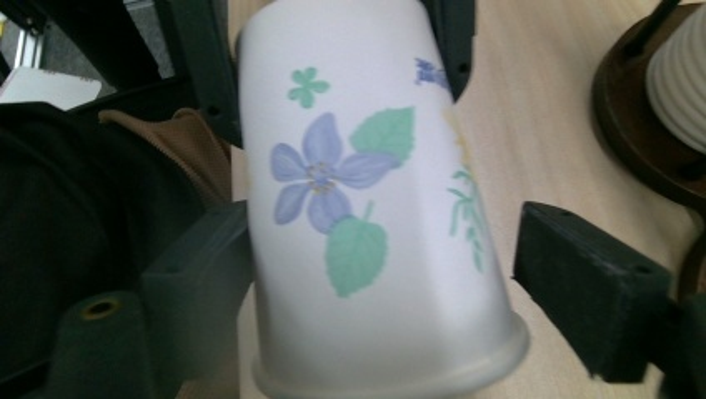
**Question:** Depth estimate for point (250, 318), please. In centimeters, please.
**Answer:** 15.9 centimeters

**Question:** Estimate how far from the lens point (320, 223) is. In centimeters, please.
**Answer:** 6.8 centimeters

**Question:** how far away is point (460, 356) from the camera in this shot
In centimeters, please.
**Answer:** 6.2 centimeters

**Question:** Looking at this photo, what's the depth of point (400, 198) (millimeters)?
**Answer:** 67 millimeters

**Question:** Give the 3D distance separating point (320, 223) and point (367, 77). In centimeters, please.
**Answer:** 3.1 centimeters

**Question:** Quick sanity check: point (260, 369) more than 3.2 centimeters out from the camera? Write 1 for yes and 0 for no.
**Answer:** 1

